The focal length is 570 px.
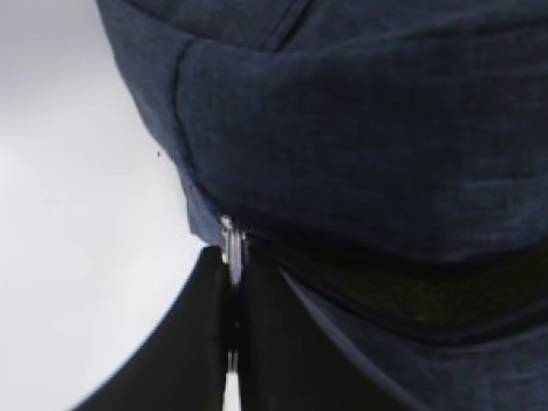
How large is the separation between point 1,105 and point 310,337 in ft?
0.677

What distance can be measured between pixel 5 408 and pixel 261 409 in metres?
0.244

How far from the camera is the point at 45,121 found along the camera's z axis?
24.8 cm

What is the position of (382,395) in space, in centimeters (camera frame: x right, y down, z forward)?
(1.3, 2.3, 7.2)

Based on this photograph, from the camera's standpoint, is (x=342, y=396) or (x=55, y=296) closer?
(x=342, y=396)

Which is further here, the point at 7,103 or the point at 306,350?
the point at 7,103

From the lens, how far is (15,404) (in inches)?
10.66

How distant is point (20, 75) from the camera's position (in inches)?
9.44

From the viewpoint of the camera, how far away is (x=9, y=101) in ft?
0.789

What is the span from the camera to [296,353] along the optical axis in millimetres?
81

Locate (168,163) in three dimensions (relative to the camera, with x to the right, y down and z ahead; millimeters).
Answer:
(-51, -20, 274)

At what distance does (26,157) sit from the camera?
0.248 metres

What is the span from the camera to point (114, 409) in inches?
2.63

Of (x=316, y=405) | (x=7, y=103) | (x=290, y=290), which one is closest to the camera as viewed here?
(x=316, y=405)

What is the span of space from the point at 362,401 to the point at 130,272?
0.731 ft

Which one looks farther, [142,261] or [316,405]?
[142,261]

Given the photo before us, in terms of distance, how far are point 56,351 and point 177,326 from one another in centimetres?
21.2

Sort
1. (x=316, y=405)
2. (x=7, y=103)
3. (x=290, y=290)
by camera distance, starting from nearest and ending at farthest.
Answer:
(x=316, y=405)
(x=290, y=290)
(x=7, y=103)

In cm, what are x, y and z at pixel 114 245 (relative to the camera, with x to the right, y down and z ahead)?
(-7.6, 1.9, 27.2)

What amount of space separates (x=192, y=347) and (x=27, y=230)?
7.89 inches

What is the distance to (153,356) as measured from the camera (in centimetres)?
7.9

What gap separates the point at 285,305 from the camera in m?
0.094

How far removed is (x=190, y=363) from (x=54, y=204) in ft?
0.662
